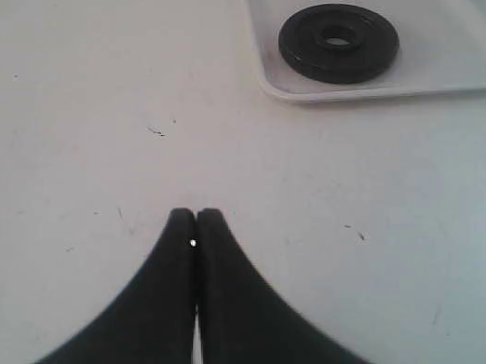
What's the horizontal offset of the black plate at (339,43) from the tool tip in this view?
12.1 centimetres right

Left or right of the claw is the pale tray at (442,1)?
right

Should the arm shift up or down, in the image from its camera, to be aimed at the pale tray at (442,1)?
up

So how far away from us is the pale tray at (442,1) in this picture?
41.9 centimetres

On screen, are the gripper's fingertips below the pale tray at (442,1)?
yes

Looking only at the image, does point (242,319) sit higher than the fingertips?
no

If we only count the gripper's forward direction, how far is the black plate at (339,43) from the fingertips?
27.3 centimetres

